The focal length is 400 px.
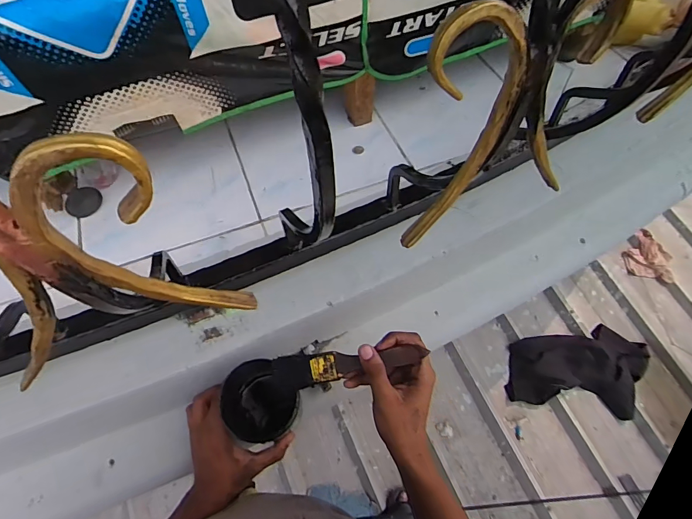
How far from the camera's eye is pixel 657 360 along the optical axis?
65.23 inches

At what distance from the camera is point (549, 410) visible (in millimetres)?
1547

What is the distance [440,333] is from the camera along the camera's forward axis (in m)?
1.55

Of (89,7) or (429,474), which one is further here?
(89,7)

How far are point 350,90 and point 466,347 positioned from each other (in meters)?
1.16

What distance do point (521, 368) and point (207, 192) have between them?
1.42m

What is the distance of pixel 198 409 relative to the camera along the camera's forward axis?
1.649 feet

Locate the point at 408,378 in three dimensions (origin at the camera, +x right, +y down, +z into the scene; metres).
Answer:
(0.067, 0.128, 0.426)

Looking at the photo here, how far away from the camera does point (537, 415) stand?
1.54m

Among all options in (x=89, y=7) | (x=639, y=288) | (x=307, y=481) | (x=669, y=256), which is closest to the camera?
(x=89, y=7)

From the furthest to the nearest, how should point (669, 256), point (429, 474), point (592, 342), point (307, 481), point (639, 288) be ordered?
point (669, 256)
point (639, 288)
point (592, 342)
point (307, 481)
point (429, 474)

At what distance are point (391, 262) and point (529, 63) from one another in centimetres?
33.1

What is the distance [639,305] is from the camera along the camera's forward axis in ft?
5.91

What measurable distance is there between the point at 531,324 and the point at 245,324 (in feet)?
4.89

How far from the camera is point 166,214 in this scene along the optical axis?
2.360ft

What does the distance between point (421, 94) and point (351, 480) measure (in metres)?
1.32

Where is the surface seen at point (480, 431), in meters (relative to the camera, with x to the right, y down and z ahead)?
(0.503, 0.642, 1.477)

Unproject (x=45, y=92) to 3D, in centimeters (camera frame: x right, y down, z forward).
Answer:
(-38.5, -21.5, 50.7)

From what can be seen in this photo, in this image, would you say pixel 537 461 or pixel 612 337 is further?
pixel 612 337

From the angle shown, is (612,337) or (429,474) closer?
(429,474)

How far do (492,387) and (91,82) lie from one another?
5.213ft

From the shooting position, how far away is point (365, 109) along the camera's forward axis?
31.02 inches

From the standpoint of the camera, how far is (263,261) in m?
0.45
